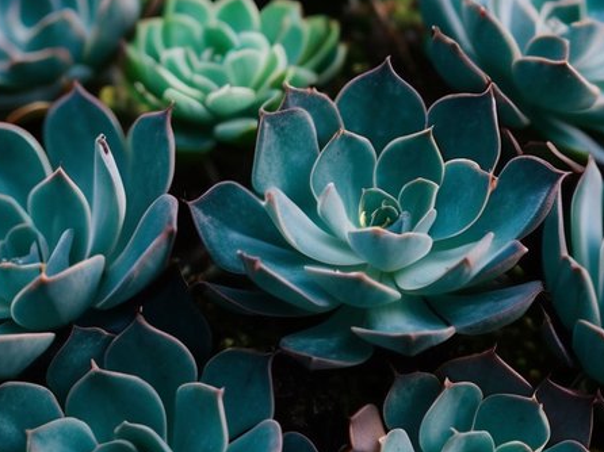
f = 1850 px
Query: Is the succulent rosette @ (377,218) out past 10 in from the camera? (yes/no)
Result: yes
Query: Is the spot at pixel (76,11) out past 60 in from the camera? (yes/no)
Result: no
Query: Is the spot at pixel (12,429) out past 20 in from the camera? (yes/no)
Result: yes
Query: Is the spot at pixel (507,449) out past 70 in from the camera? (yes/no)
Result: no
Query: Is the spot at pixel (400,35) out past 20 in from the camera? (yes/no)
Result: yes
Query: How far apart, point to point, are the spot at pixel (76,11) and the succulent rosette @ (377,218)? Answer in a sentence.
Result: The direct distance between the spot at pixel (76,11) and the succulent rosette @ (377,218) works out to 0.222 m.
